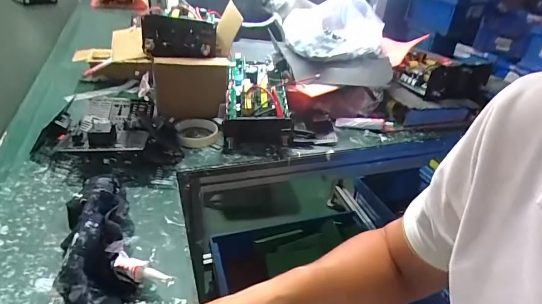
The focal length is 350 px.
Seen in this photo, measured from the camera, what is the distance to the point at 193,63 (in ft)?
1.961

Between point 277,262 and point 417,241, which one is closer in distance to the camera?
point 417,241

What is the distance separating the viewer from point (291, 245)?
1.083 metres

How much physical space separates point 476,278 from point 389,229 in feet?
0.543

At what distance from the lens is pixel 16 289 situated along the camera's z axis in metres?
0.386

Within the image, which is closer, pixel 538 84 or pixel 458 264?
pixel 538 84

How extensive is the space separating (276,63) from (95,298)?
585mm

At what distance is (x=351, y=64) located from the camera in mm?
828

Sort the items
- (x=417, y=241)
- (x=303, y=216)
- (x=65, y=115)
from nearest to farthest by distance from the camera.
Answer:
(x=417, y=241) < (x=65, y=115) < (x=303, y=216)

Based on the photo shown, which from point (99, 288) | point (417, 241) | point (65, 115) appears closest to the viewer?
point (417, 241)

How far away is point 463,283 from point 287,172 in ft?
1.422

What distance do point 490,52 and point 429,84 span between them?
1.855 m

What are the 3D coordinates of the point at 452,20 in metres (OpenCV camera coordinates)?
(1.278, -0.927, 2.457)

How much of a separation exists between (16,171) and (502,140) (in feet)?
2.117

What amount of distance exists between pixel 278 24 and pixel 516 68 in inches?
72.21

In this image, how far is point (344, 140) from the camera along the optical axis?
719 millimetres

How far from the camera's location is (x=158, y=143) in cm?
62.4

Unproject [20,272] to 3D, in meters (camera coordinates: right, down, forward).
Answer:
(-0.289, 0.140, 0.403)

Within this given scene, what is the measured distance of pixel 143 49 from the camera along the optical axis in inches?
25.25

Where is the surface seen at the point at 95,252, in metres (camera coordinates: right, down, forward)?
(-0.192, 0.110, 0.381)

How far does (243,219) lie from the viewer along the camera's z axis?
59.79 inches

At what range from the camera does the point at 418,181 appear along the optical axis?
4.975 feet

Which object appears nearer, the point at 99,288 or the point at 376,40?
the point at 99,288
